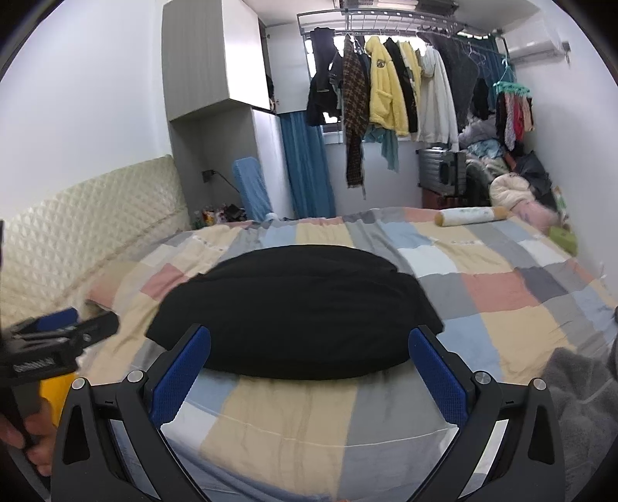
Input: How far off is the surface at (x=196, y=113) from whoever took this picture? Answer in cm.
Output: Around 116 cm.
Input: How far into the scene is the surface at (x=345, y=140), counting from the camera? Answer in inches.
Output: Around 59 in.
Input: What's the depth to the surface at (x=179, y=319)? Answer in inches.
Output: Around 16 in.
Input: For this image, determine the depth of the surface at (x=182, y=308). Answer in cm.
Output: Around 44 cm.
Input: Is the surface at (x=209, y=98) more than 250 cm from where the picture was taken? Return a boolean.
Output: False
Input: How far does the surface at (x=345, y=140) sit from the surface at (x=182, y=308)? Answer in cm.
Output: Around 149 cm.
